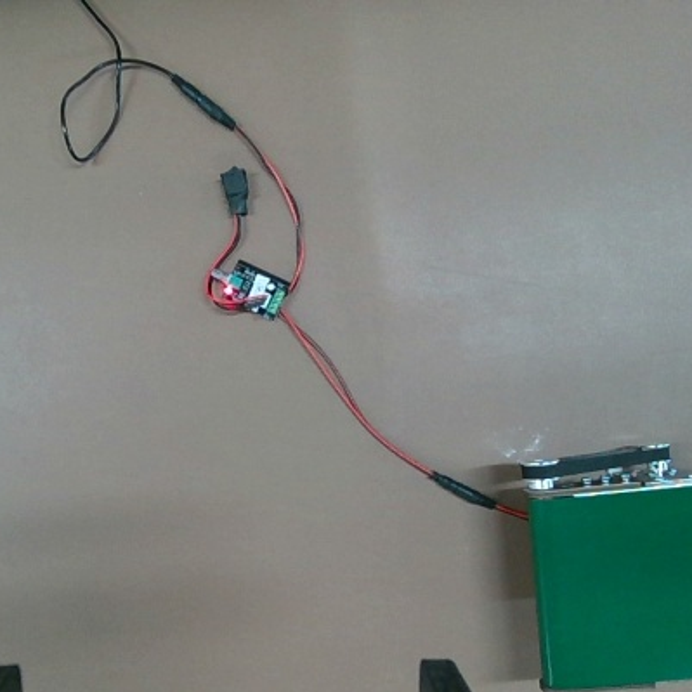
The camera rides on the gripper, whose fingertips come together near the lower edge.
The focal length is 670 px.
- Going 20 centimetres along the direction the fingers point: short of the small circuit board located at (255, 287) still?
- Yep
